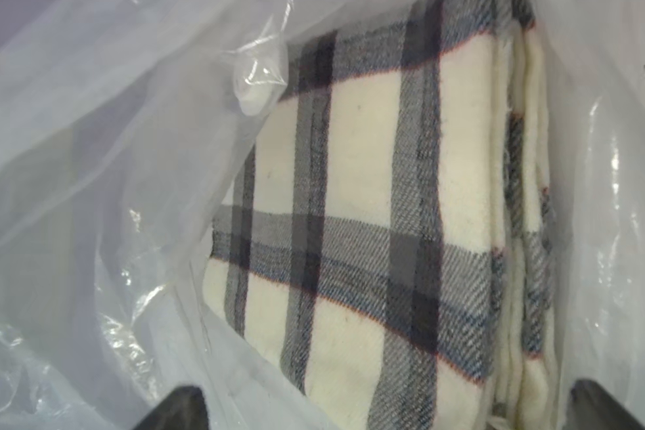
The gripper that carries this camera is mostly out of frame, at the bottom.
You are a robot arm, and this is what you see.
[request] Looking at this photo, what's the depth of the cloth at column 377, row 272?
[reply] About 254 millimeters.
[request] What lateral offset separates the cloth at column 377, row 272 from the gripper's fingertips?
[reply] Left: 3 millimeters.
